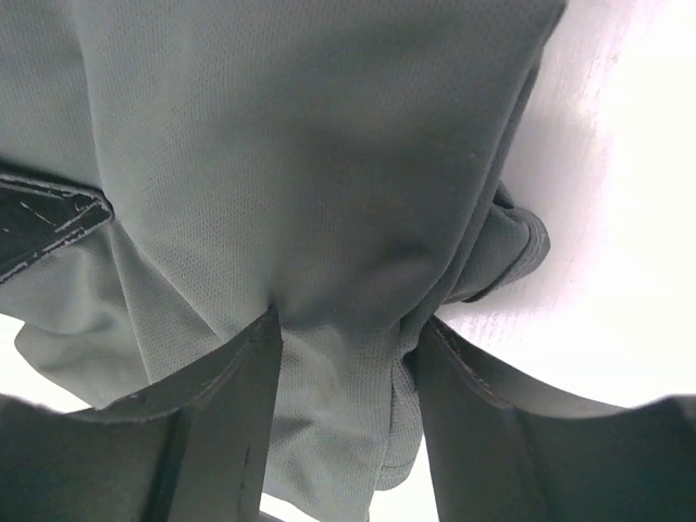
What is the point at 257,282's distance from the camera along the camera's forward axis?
14.0 centimetres

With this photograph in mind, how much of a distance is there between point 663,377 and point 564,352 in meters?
0.029

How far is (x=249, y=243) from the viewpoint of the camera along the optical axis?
13.3 cm

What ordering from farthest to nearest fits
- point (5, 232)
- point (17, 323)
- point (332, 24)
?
1. point (17, 323)
2. point (5, 232)
3. point (332, 24)

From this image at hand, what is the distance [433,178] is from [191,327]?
109mm

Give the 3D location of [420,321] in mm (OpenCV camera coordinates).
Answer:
(21, 16, 127)

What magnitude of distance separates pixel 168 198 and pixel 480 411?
0.113 m

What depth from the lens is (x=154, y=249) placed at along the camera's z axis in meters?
0.148

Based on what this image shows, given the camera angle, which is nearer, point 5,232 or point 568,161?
point 568,161

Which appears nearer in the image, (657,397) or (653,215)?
(653,215)

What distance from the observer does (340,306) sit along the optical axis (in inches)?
5.21

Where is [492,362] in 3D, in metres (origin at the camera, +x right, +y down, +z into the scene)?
(0.032, 0.021, 0.094)

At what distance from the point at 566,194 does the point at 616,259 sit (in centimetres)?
2.4

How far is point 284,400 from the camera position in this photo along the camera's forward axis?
16.5 cm

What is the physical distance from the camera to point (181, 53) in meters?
0.110

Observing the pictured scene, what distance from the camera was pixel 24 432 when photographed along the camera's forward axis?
0.036 meters

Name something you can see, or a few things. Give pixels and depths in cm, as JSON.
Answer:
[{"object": "cloth", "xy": [272, 141], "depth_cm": 11.7}]

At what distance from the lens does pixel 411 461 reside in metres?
0.161
